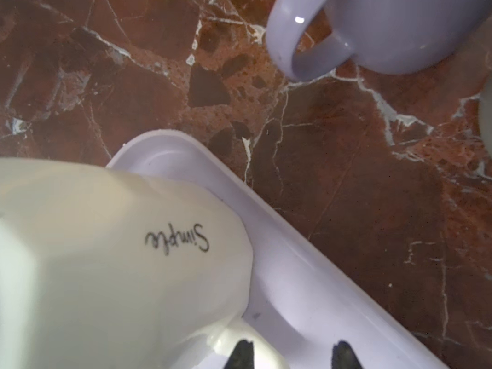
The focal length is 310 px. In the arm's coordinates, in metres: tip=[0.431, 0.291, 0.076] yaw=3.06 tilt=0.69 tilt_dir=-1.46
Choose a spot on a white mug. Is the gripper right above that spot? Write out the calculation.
White mug: at (49, 262)
Going straight down, the gripper lands at: (304, 314)
Gap right in the picture ≈ -0.038 m
Gap up in the picture ≈ 0.027 m
Picture right, in the arm's axes = (cos(yaw), sin(yaw)) = (cos(3.06), sin(3.06)) = (-0.997, 0.082)
Picture up, in the arm's axes = (-sin(yaw), cos(yaw)) = (-0.082, -0.997)
Move = gap right × picture right + gap up × picture up = -0.038 × (-0.997, 0.082) + 0.027 × (-0.082, -0.997) = (0.036, -0.030) m
Goal = tip + move = (0.431, 0.291) + (0.036, -0.030) = (0.467, 0.261) m
Distance to move = √(0.036² + (-0.030)²) = 0.047 m
Lined up (within 0.02 m)? 0.047 ≥ 0.02, so no
